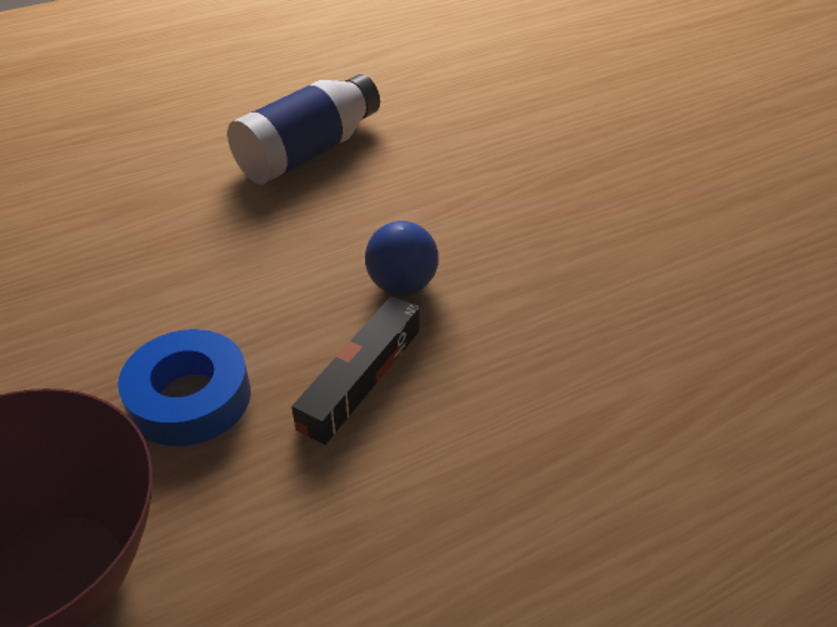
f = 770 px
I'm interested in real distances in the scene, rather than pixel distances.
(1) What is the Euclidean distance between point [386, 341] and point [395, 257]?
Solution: Approx. 0.05 metres.
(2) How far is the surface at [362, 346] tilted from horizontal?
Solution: Approx. 0 degrees.
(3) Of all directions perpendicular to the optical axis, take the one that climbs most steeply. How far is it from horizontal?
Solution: Approx. 46 degrees.
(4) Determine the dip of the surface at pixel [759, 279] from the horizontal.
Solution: Approx. 0 degrees.
